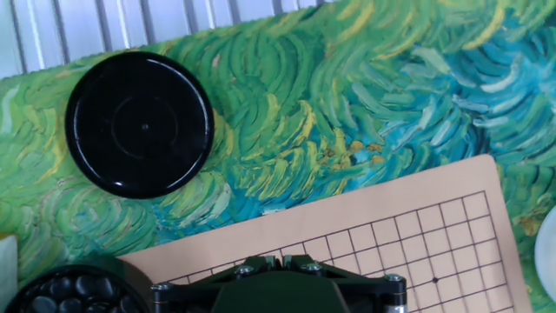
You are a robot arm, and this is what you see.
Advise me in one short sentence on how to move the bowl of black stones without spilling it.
Grip the bowl firmly by its sides and keep it level while lifting.
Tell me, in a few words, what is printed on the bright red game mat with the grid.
The mat is tan, with black grid lines.
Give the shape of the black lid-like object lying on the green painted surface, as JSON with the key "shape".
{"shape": "round"}
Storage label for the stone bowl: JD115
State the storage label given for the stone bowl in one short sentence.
The stone bowl's storage label is JD115.
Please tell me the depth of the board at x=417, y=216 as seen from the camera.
Approximately 379 mm
